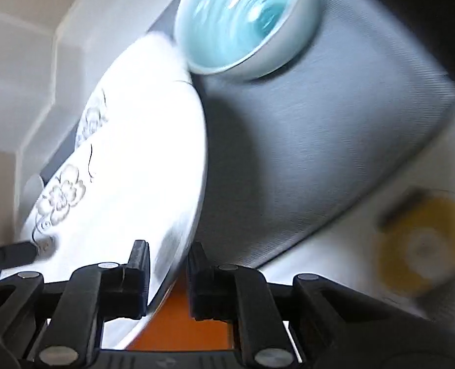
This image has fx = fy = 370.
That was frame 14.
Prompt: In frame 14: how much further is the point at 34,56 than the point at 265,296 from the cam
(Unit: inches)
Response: 14.9

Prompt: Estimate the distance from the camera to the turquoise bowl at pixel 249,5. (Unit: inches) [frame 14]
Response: 9.8

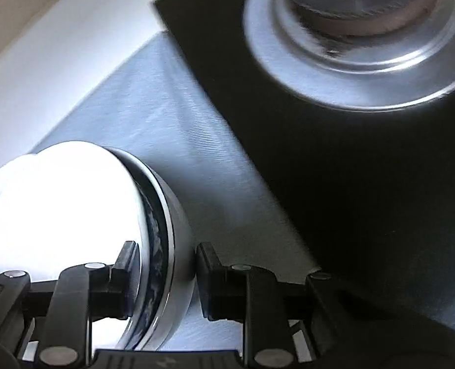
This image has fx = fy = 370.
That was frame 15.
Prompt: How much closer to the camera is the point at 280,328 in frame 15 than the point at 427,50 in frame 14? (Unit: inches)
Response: 3.3

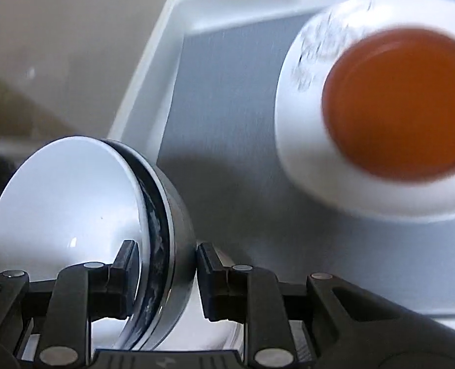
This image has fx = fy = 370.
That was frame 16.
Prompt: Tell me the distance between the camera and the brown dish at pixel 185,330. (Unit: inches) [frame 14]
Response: 9.3

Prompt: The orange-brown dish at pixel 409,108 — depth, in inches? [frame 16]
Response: 10.6

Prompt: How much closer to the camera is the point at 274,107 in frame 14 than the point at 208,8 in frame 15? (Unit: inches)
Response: 3.2

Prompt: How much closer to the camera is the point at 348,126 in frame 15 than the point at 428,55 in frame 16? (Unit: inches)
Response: 2.5

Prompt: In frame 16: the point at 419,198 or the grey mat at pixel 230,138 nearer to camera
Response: point at 419,198

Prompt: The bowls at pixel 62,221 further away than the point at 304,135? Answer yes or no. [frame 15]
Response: No.

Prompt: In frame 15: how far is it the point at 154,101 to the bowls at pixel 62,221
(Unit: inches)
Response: 6.2

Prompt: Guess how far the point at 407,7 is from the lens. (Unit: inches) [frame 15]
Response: 6.8

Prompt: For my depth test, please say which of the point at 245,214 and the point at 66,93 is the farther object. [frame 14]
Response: point at 66,93

